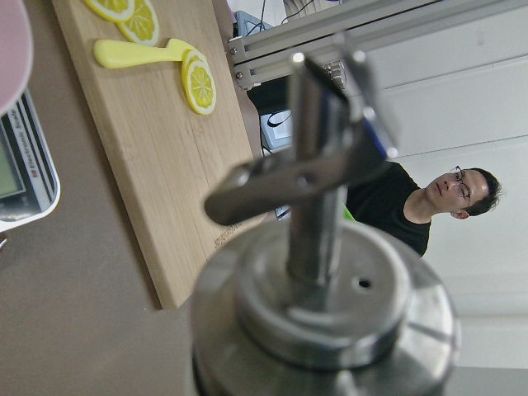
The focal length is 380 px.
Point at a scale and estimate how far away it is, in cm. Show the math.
Location: (30, 186)
Opposite edges: (30, 96), (30, 221)
Span in pixels = 221 - 96 = 125 px
Real span ≈ 7.8 cm
Distance from the camera = focal length · real span / span in pixels = 380 · 7.8 / 125 = 23.7 cm
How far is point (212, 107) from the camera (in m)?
0.431
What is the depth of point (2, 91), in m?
0.121
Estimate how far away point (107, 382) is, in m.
0.281
